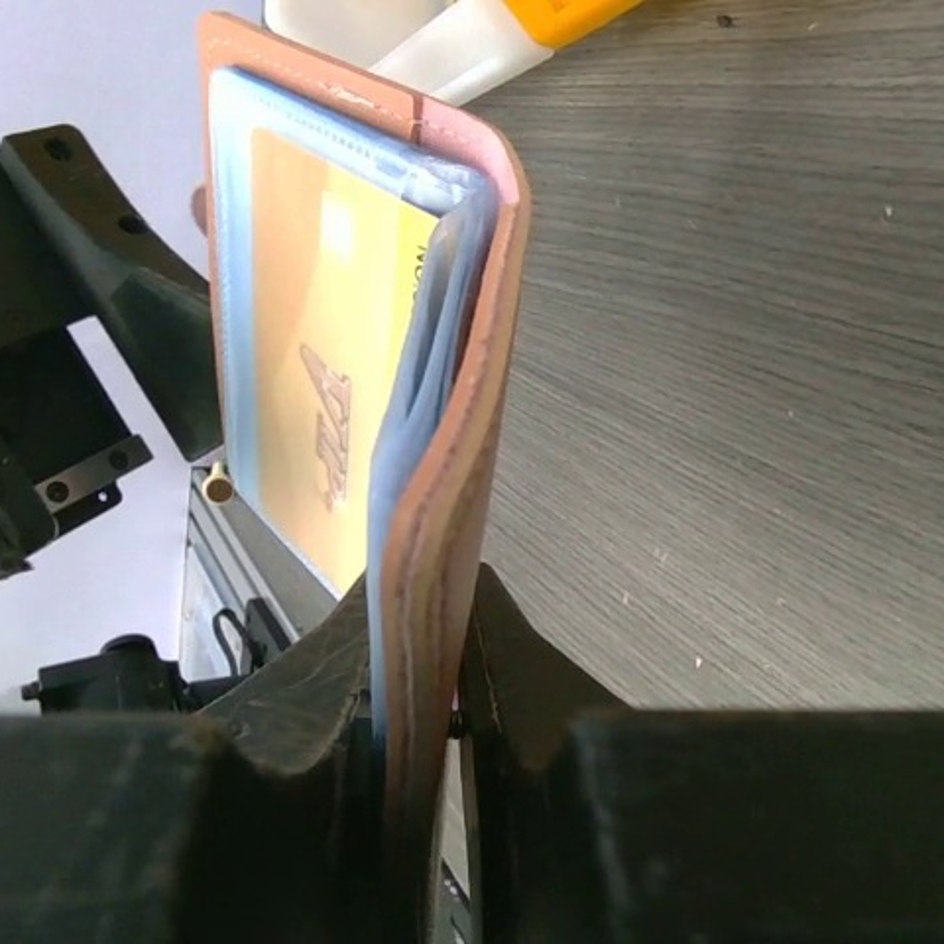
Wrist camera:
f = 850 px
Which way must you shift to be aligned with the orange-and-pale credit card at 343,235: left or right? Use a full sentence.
Measured against the claw, the orange-and-pale credit card at 343,235 lies left.
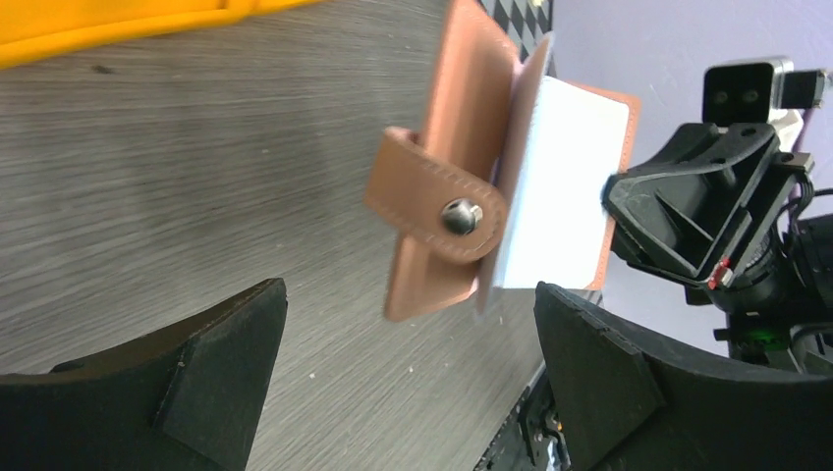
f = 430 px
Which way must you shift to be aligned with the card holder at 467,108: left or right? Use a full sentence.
Measured against the claw, the card holder at 467,108 lies right.
